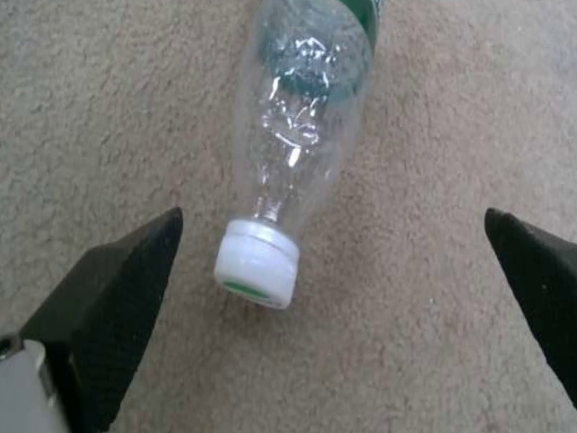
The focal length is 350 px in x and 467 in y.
does the camera sit more than 20 cm from the spot at x=533, y=281
1: Yes
2: No
Answer:
2
Has the spot at x=55, y=230 got more than 21 cm of space between it and the camera?
1: Yes
2: No
Answer:
2
The spot at x=516, y=79 and the spot at x=458, y=307: which one is nearer to the camera?
1: the spot at x=516, y=79
2: the spot at x=458, y=307
Answer:
2
please estimate depth for the spot at x=74, y=47
1: 9.7 cm
2: 17.5 cm
Answer:
2
what depth is the spot at x=120, y=266 at
1: 5.5 cm
2: 3.5 cm
3: 13.8 cm
4: 8.7 cm
Answer:
4
Tell me the distance from the camera to the spot at x=33, y=14.
1: 17.5 cm
2: 11.0 cm
Answer:
1
What is the true 3D distance from the spot at x=33, y=14 to the spot at x=120, y=266?
1: 22.7 cm
2: 14.8 cm
3: 9.7 cm
Answer:
2
